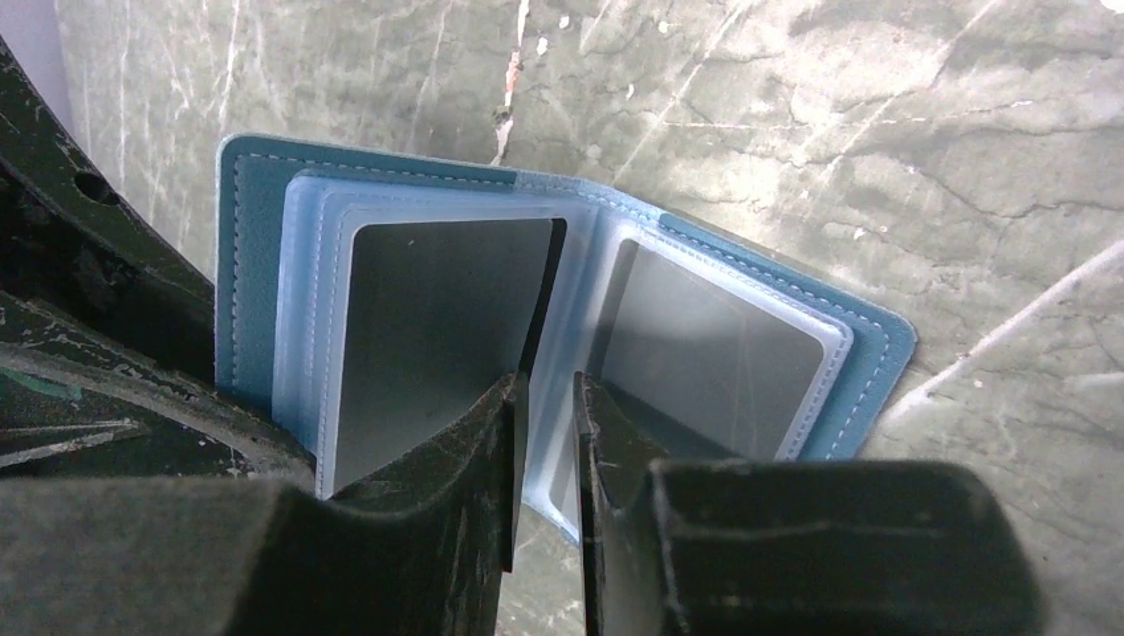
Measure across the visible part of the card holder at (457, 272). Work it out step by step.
Real size ≈ 13.0 cm
Edges: (216, 300), (881, 406)
Apparent size = √((881 - 216)² + (406 - 300)²) = 673 px
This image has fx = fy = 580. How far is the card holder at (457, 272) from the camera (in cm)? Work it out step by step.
Depth = focal length × real size / apparent size = 580 × 13.0 / 673 = 11.2 cm
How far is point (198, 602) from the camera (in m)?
0.031
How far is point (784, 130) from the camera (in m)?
0.114
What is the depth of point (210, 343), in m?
0.132
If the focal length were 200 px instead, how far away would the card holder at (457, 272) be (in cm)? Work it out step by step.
Depth = focal length × real size / apparent size = 200 × 13.0 / 673 = 3.9 cm
